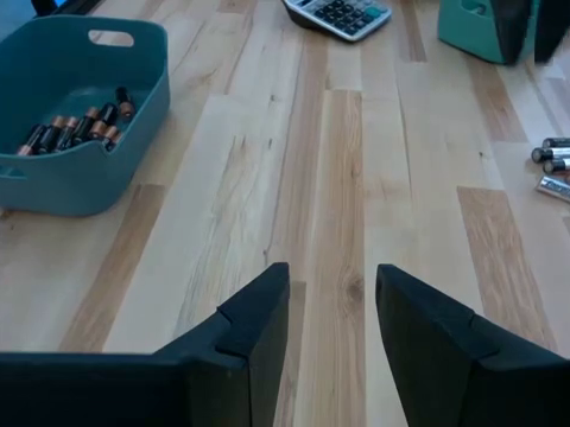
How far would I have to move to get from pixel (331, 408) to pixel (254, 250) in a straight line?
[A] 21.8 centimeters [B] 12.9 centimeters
B
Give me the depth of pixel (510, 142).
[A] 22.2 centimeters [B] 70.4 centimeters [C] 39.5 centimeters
C
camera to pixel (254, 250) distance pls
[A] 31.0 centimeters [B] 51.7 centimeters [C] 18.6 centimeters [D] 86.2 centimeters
A
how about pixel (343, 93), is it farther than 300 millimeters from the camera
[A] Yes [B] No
A
